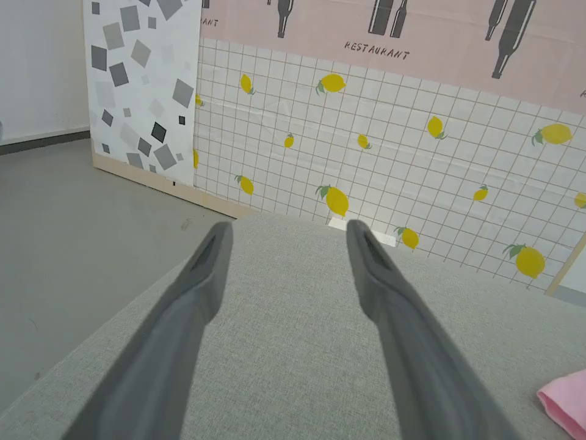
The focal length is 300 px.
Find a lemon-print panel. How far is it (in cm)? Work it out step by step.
Location: (406, 153)
Opposite edges: (385, 234), (423, 79)
Size in the image = √((423 - 385)² + (234 - 79)²) = 160 px
Real size ≈ 47.2 cm
Depth = focal length × real size / size in the image = 300 × 47.2 / 160 = 88.5 cm
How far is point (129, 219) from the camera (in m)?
1.117
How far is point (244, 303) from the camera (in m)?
0.321
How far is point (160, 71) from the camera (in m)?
1.070
